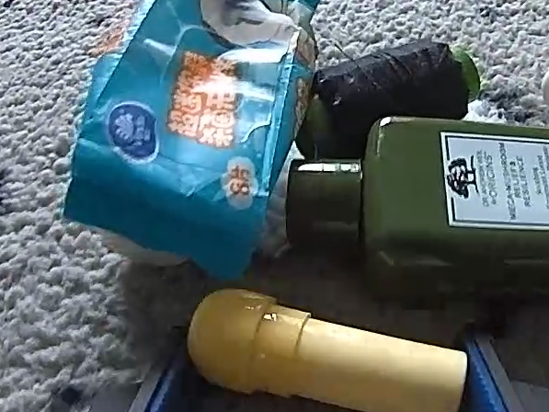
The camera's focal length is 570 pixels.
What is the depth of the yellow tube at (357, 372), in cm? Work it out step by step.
Actual size ≈ 5.4 cm
Opposite edges: (188, 327), (461, 400)
Size in the image = √((461 - 188)² + (400 - 327)²) = 283 px
Distance from the camera = focal length · actual size / size in the image = 570 · 5.4 / 283 = 10.9 cm
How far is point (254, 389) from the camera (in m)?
0.107
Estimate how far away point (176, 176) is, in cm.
10.7
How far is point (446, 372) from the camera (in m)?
0.100
